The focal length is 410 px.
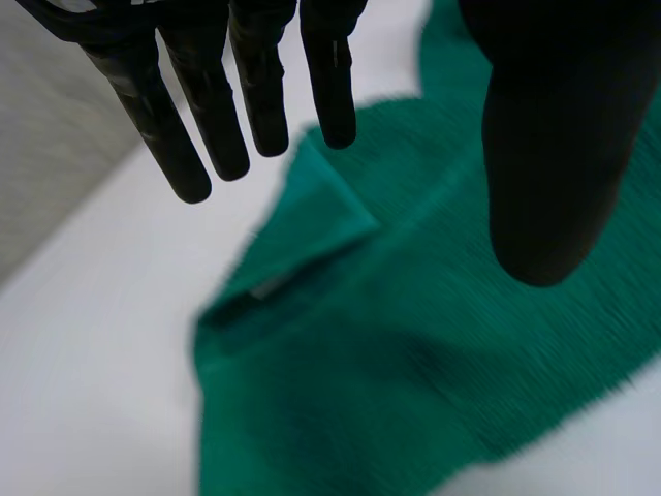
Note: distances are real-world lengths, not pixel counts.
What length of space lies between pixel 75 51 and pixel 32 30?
0.048 metres

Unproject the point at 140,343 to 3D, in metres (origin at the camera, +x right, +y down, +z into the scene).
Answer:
(-0.137, 0.066, 0.290)

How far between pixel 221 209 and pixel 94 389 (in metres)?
0.176

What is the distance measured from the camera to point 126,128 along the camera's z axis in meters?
0.596

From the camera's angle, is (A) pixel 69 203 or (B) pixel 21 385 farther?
(A) pixel 69 203

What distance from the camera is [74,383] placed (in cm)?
29.6

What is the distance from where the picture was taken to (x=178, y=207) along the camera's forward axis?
41.7 centimetres

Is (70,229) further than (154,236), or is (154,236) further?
(70,229)

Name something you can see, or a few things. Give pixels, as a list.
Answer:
- green towel (413,342)

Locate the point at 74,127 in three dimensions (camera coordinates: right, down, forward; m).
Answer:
(-0.348, -0.168, 0.545)

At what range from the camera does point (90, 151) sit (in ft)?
1.851

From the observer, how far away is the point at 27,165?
512 mm

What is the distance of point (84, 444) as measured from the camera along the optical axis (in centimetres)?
24.9

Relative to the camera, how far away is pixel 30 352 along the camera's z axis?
0.359 m

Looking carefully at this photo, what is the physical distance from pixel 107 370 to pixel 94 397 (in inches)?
0.77

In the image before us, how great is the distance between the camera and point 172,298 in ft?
1.016

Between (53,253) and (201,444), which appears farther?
(53,253)

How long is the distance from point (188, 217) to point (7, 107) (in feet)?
1.012
